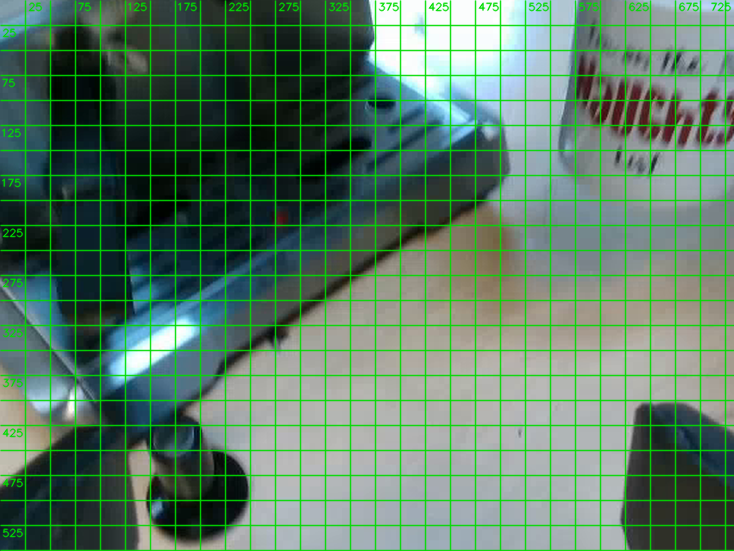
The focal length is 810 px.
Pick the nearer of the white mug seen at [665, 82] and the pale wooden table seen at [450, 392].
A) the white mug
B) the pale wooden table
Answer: A
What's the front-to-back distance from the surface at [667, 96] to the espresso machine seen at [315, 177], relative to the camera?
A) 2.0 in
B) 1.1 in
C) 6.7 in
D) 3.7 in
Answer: C
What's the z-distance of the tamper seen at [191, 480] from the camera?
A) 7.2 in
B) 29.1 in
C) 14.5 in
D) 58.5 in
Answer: C
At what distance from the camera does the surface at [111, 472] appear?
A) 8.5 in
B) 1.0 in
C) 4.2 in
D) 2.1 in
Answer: C
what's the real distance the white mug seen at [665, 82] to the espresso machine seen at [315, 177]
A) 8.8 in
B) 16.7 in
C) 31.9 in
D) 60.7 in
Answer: A
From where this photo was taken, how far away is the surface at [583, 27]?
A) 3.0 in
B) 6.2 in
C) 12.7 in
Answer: C
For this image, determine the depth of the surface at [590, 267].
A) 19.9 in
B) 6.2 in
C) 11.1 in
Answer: A
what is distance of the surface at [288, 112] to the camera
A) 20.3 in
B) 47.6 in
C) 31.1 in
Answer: A
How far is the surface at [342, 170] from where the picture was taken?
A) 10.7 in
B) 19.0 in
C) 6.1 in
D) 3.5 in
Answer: B
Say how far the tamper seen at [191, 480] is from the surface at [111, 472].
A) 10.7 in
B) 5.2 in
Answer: A
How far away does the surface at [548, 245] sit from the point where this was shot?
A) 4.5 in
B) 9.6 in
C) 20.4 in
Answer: C
